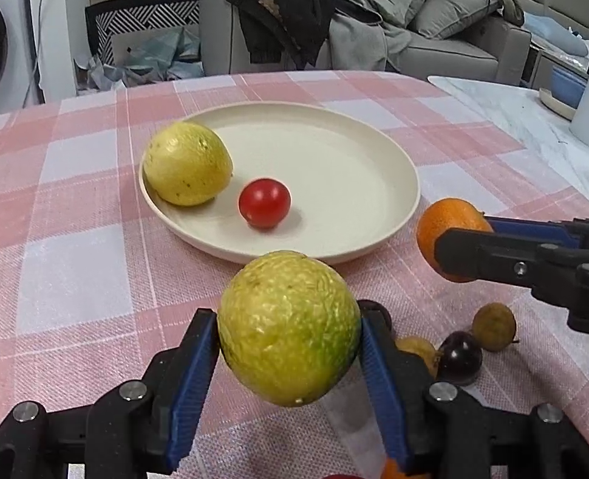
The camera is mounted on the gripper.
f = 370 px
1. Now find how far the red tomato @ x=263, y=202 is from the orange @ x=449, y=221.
11.0 centimetres.
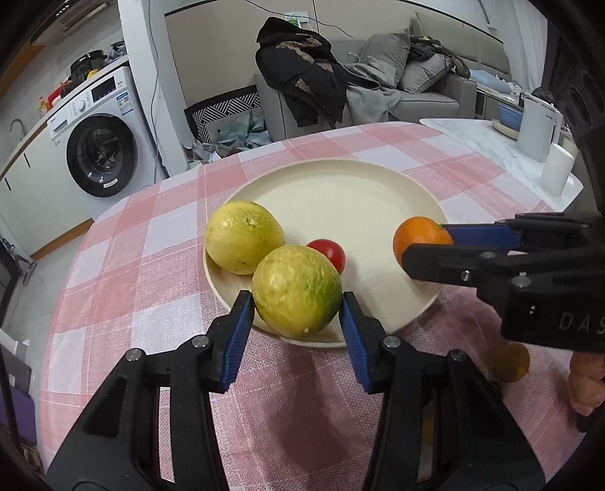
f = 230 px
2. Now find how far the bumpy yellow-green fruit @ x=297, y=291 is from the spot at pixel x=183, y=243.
17.2 centimetres.
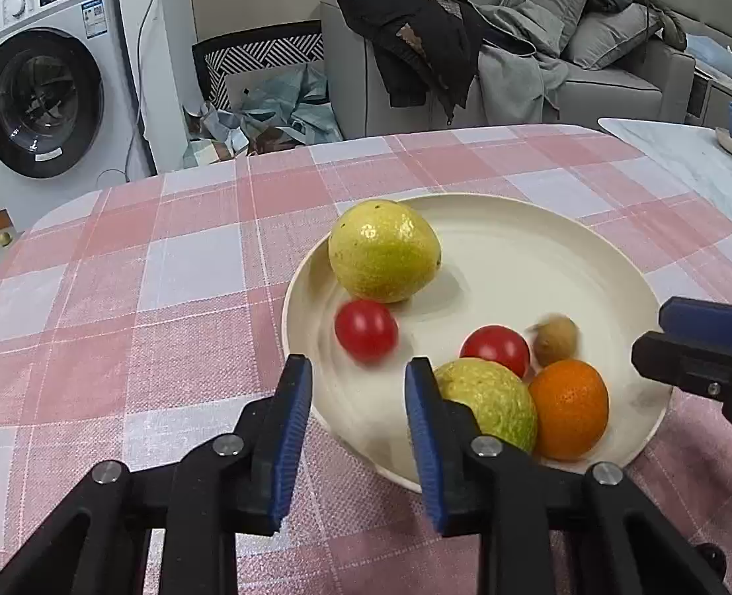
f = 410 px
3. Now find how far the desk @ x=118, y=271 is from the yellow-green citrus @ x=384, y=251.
19.2 centimetres.
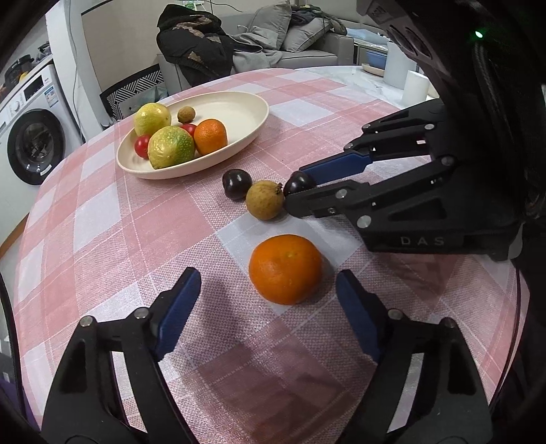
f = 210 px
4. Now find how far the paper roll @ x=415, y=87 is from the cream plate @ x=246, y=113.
59.6 centimetres.
